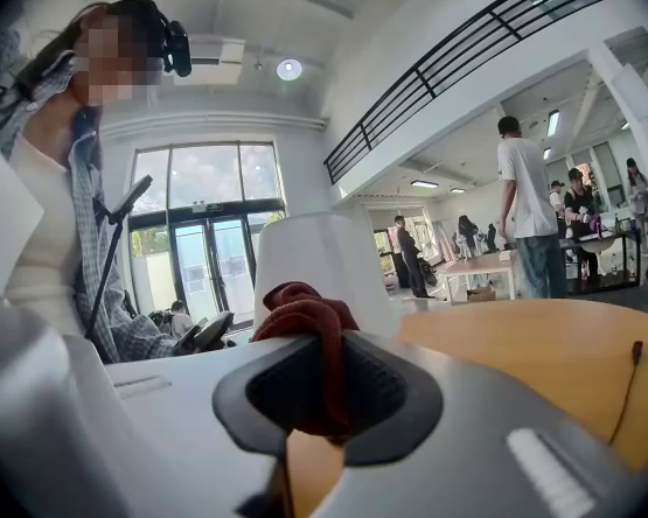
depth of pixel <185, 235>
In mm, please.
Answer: 3134 mm
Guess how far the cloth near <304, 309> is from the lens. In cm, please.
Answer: 10.4 cm
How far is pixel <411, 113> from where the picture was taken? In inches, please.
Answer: 80.8 in
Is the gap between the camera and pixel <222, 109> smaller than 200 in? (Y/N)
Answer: Y
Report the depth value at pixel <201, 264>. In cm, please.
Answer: 323.1 cm
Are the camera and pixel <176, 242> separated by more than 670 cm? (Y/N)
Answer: N
